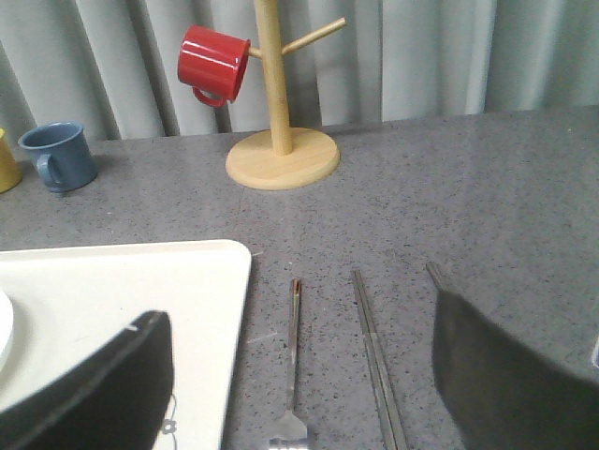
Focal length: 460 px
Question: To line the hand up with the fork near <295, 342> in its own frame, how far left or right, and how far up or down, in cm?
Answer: left by 0.6 cm / down by 15.0 cm

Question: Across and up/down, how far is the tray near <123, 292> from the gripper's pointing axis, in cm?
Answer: left by 16.4 cm / down by 14.5 cm

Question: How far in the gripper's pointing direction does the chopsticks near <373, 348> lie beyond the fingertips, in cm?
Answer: 19.7 cm

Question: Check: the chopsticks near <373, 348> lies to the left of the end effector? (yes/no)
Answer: no

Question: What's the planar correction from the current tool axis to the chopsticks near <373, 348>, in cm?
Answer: right by 5.4 cm / down by 14.8 cm

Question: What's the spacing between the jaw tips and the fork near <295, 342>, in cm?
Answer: 25.5 cm

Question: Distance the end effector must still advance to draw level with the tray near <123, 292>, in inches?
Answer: 10.8 in

